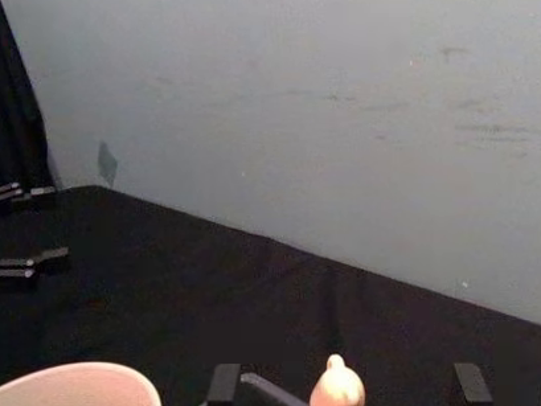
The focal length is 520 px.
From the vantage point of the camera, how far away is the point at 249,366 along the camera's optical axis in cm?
41.7

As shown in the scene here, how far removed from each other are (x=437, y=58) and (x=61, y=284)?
1.525ft

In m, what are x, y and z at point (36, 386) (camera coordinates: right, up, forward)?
(-0.142, -0.112, 0.327)

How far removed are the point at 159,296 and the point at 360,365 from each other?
0.779ft

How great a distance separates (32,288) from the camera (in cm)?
38.6

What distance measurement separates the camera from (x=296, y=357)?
420 mm

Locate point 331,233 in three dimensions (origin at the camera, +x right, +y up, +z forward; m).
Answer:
(0.067, -0.033, 0.564)

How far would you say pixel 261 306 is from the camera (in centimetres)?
50.1

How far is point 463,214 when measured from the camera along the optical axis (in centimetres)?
43.8

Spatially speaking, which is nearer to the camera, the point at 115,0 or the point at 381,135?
the point at 381,135

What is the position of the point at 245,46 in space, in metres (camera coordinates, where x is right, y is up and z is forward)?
(-0.025, 0.164, 0.557)

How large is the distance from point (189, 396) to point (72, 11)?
0.614 metres

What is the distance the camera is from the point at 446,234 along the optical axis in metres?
0.457

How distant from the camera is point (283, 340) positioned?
444 millimetres

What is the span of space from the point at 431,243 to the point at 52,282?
42.5cm

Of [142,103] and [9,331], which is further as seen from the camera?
[142,103]

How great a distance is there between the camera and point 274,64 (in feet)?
1.757

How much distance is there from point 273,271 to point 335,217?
87 mm

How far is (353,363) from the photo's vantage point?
40.6cm

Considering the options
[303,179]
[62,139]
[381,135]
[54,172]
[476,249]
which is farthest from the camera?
[54,172]

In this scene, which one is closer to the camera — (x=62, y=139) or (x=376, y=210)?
(x=376, y=210)

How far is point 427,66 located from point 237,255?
30.3cm

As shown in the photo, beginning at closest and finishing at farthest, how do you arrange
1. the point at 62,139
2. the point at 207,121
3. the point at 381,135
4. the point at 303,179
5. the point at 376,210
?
1. the point at 381,135
2. the point at 376,210
3. the point at 303,179
4. the point at 207,121
5. the point at 62,139
